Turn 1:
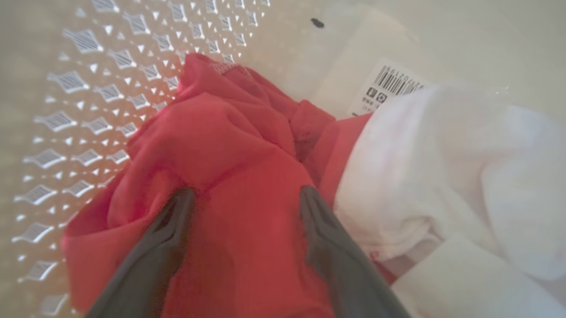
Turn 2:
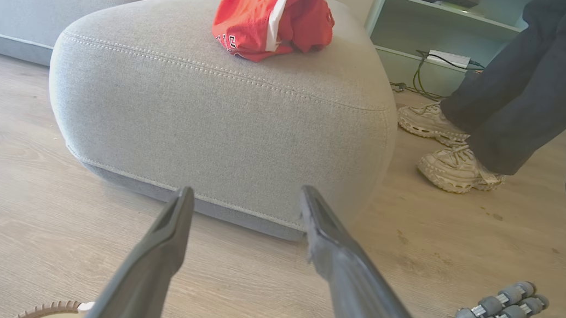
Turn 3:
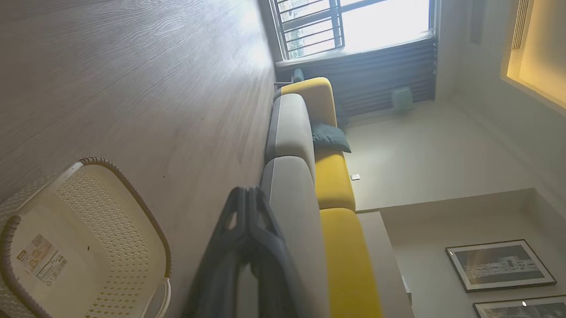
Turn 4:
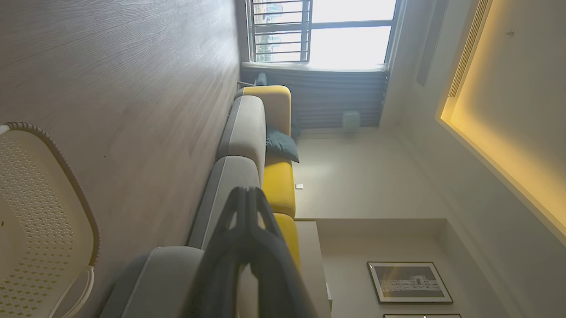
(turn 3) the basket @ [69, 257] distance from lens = 44.6 centimeters
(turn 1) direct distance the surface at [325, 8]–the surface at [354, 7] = 1.7 centimeters
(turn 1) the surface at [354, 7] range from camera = 15.9 centimeters
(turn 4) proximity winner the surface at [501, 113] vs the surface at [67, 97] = the surface at [67, 97]
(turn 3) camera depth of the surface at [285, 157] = 188.7 centimeters
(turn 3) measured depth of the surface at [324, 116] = 292.2 centimeters
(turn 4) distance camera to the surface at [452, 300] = 219.4 centimeters
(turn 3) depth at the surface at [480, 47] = 314.6 centimeters
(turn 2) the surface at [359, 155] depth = 37.9 centimeters
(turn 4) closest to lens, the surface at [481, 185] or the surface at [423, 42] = the surface at [481, 185]
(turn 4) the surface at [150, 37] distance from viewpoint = 99.7 centimeters
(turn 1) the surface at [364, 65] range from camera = 16.2 centimeters
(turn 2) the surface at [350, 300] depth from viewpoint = 6.9 centimeters
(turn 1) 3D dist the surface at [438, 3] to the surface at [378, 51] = 3.9 centimeters
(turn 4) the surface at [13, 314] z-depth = 35.2 centimeters
